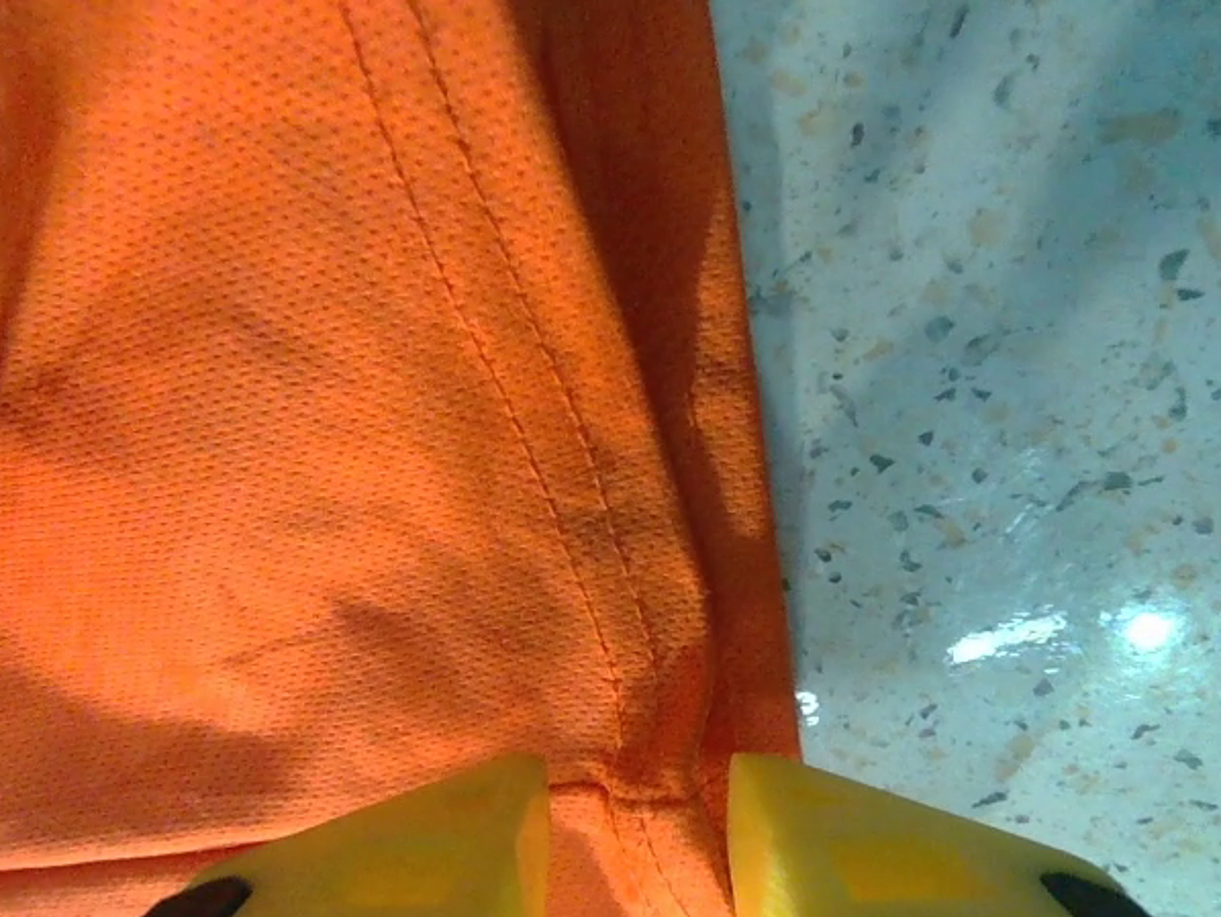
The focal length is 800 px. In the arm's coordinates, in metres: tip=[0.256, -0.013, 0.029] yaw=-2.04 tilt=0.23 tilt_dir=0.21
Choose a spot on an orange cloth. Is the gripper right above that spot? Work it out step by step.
Orange cloth: at (366, 464)
Where the gripper would land: (651, 734)
Offset right in the image ≈ -0.036 m
Offset up in the image ≈ 0.036 m
Image right, in the arm's axes = (cos(yaw), sin(yaw)) = (cos(-2.04), sin(-2.04)) = (-0.452, -0.892)
Image up, in the arm's axes = (-sin(yaw), cos(yaw)) = (0.892, -0.452)
Move = offset right × image right + offset up × image up = -0.036 × (-0.452, -0.892) + 0.036 × (0.892, -0.452) = (0.048, 0.016) m
Goal = tip + move = (0.256, -0.013) + (0.048, 0.016) = (0.304, 0.003) m
Length of the move = √(0.048² + 0.016²) = 0.051 m
Lined up (within 0.02 m)? 0.051 ≥ 0.02, so no
